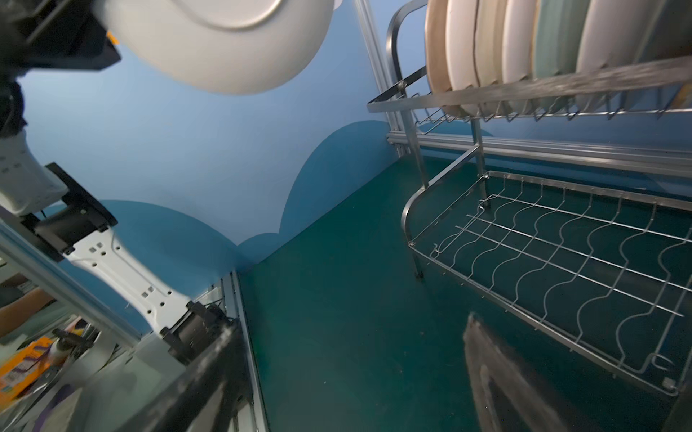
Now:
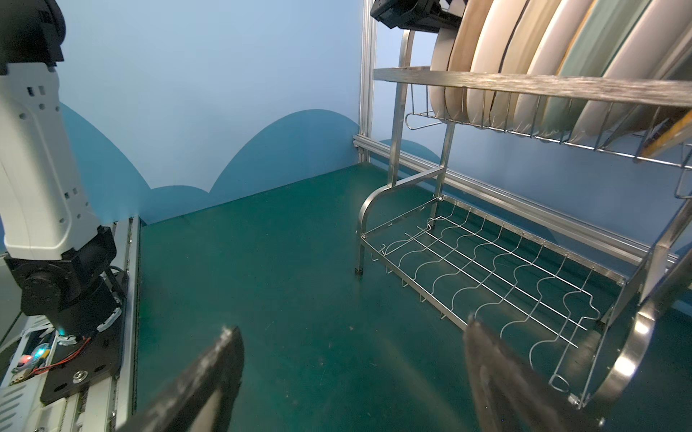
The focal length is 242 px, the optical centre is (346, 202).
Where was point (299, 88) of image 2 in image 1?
[323, 117]
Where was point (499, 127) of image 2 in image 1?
[504, 114]
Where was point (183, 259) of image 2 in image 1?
[273, 297]
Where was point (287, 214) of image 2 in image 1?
[344, 234]
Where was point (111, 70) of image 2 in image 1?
[186, 171]
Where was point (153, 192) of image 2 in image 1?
[239, 248]
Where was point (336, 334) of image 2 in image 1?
[408, 341]
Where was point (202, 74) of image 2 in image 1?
[244, 144]
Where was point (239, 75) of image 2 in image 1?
[271, 131]
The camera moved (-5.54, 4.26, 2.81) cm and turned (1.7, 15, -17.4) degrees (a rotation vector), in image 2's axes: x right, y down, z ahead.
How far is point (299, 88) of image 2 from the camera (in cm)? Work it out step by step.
In image 1: (323, 117)
Lens distortion: small, but non-square pixels can throw off triangulation
Depth by eye ≈ 72.2 cm
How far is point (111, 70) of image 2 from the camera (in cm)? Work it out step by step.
In image 1: (186, 171)
Lens distortion: small, but non-square pixels can throw off triangulation
Depth by eye ≈ 49.2 cm
